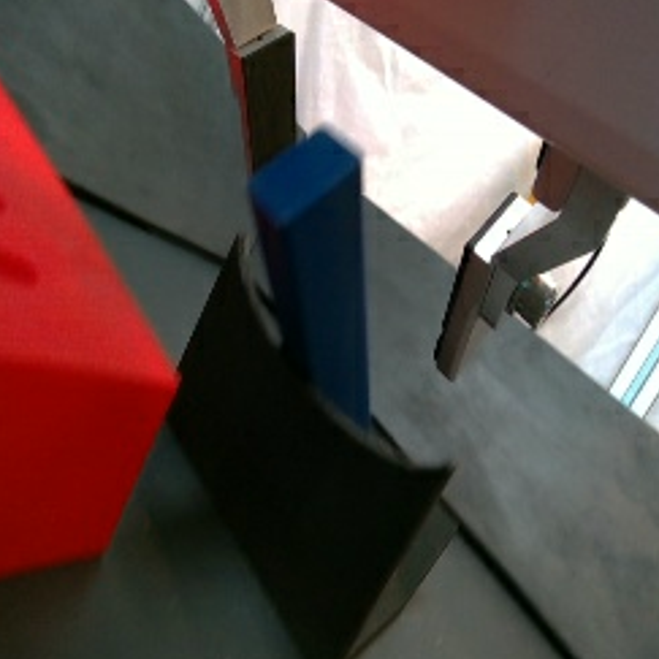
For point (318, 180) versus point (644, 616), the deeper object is point (644, 616).
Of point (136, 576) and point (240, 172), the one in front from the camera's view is point (136, 576).
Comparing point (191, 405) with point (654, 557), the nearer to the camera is point (191, 405).
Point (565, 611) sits 12.1 inches from the camera.
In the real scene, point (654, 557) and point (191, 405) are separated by 14.3 inches, point to point.
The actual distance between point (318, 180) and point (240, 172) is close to 16.0 inches.
